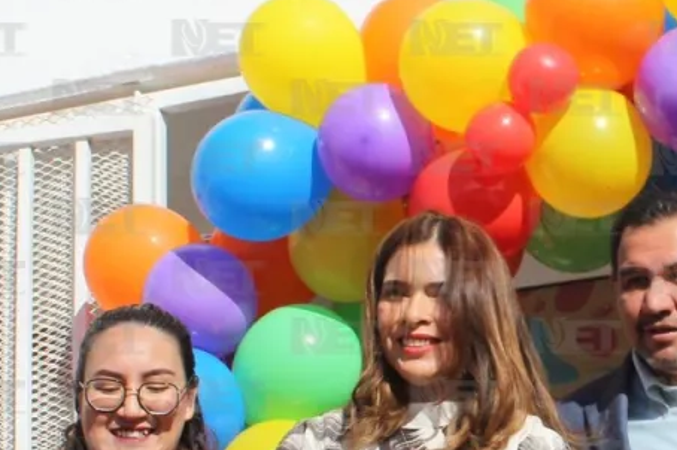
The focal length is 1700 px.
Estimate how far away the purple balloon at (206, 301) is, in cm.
383.4
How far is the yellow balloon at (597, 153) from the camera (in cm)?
346.3
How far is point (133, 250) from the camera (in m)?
4.035
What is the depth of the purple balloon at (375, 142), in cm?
364.1
